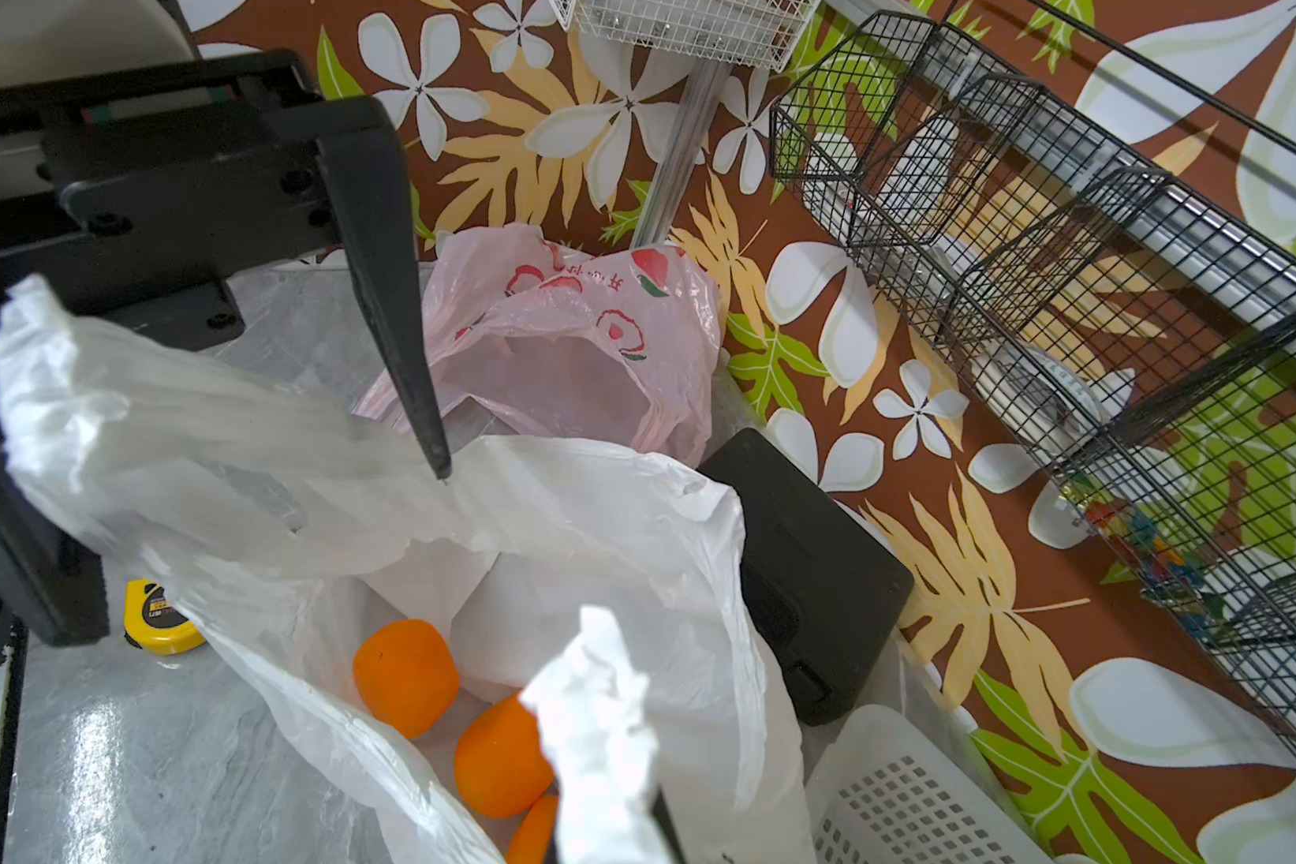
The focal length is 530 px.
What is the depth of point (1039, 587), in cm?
48.1
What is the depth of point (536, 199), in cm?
76.3
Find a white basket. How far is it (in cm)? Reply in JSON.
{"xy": [738, 22], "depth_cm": 51.4}
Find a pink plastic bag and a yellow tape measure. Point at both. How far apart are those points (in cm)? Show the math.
Pink plastic bag: pixel (512, 334), depth ≈ 50.7 cm
Yellow tape measure: pixel (160, 630), depth ≈ 36.9 cm
Offset across the image ≈ 31.2 cm
Depth offset = 50.7 - 36.9 = 13.8 cm
Total distance = √(offset across the image² + depth offset²) = √(31.2² + 13.8²) = 34.1 cm
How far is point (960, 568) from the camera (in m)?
0.540
